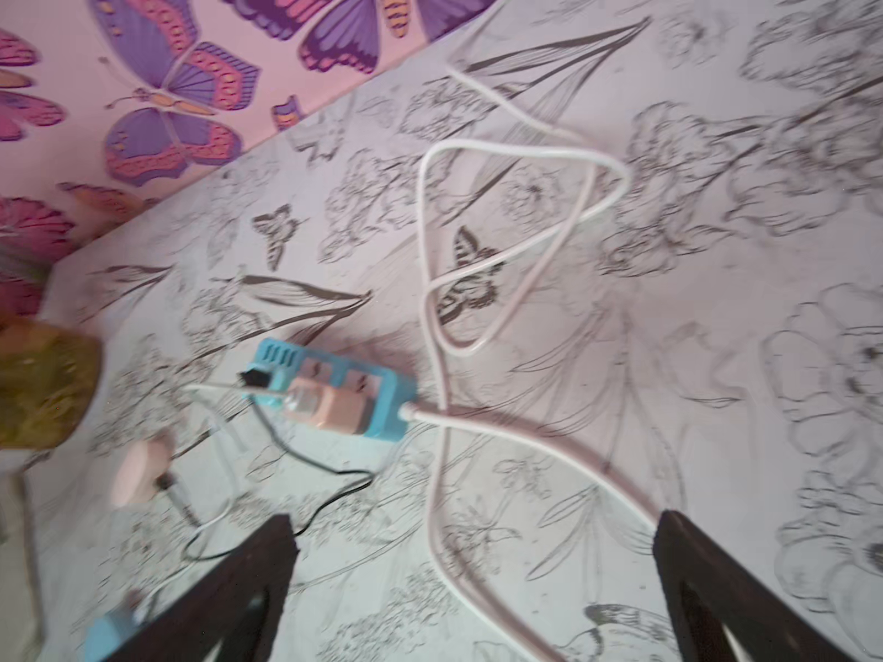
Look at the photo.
is the light-blue power strip located at (392, 405) more right than the gripper fingers
A) Yes
B) No
B
gripper to the pink oval case located at (136, 473): go left or go right?
A) left
B) right
A
How far forward, along the gripper's axis, is the light-blue power strip located at (392, 405) from the tips of the jaws?
A) 3.6 cm
B) 7.5 cm
C) 15.8 cm
C
How much farther forward along the approach axis is the pink oval case located at (136, 473) than the fingertips?
A) 33.8 cm
B) 20.0 cm
B
